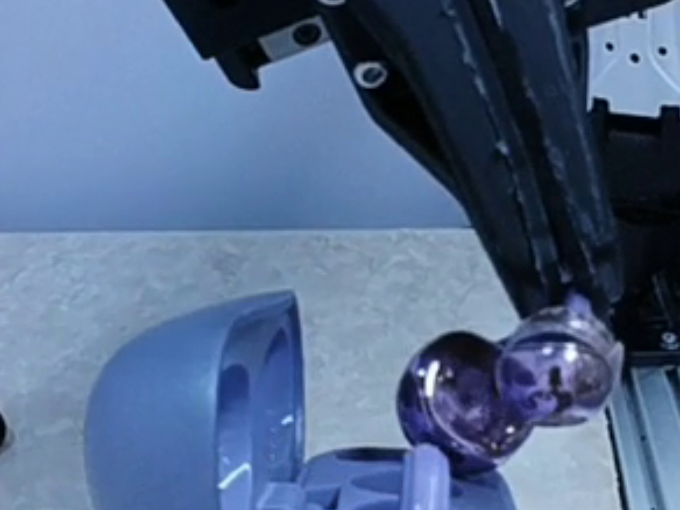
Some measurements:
What is the distance between the camera and point (618, 131), in centimetres?
About 48.8 cm.

What distance separates point (534, 380) from the camera, in centimetres?
8.5 cm from the camera.

please estimate depth for point (457, 292)
Answer in centimetres.
Roughly 61.3 cm.

Point (632, 452) is how far from point (24, 261), in centimetres?
I get 55.9 cm.

What is the Euclidean distance between point (618, 131) and point (534, 380), in centimetres?
Roughly 44.0 cm.

